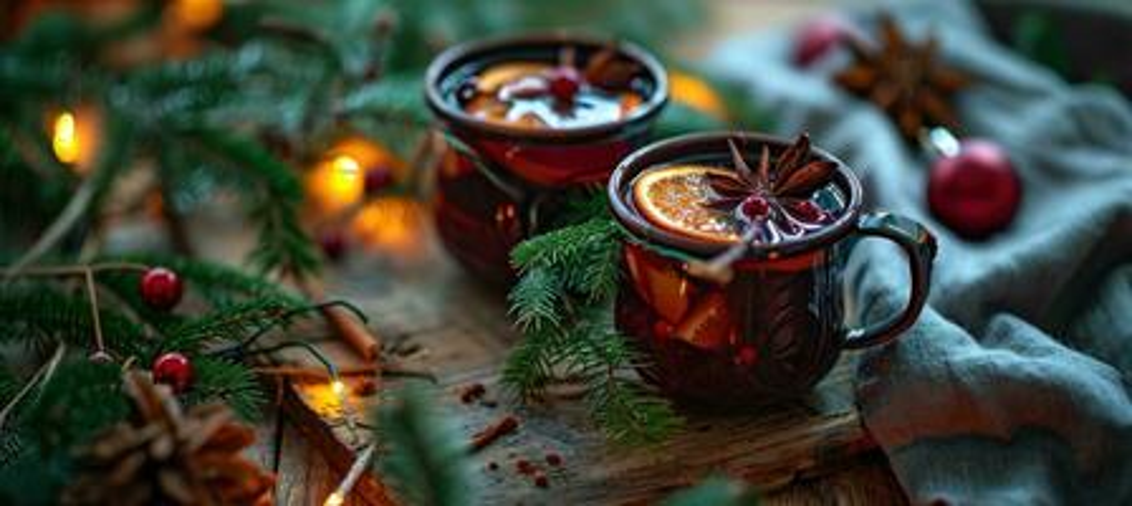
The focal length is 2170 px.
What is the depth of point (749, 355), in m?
0.799
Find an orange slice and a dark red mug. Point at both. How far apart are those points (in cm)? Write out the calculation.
Orange slice: pixel (683, 203), depth: about 80.3 cm
Dark red mug: pixel (759, 292), depth: about 78.3 cm
Offset in the image plane: about 4.2 cm
Depth offset = 80.3 - 78.3 = 2.0 cm
Distance = sqrt(offset in the image plane^2 + depth offset^2) = sqrt(4.2^2 + 2.0^2) = 4.7 cm
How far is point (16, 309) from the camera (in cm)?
85.7
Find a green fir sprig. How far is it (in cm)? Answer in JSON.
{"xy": [582, 330], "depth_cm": 82.5}
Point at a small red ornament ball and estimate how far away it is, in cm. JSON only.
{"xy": [974, 191], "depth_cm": 94.9}
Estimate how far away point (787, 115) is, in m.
1.035
